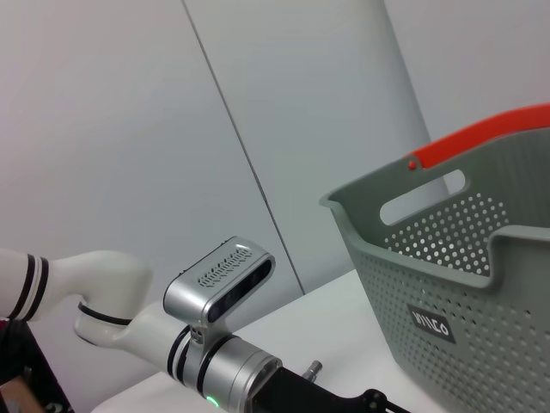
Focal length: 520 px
The spot at pixel (140, 282) closer than 30 in to the lens? True or false?
=> true
The spot at pixel (167, 140) closer than 20 in to the lens? True or false?
=> false
The spot at pixel (308, 161) closer than 59 in to the lens? True or false?
=> true
The spot at pixel (195, 239) closer than 57 in to the lens? True or false?
=> true
The spot at pixel (358, 190) closer than 9.9 in to the lens? True or false?
=> false
The spot at pixel (298, 218) closer than 70 in to the lens? True or false?
=> true
Taking 15 in as the threshold, is the spot at pixel (158, 33) beyond it from the camera? True or false?
=> true
In the actual world, the spot at pixel (298, 218) is how far from the spot at pixel (195, 239) (inches)? Round it. Just the number.
=> 7
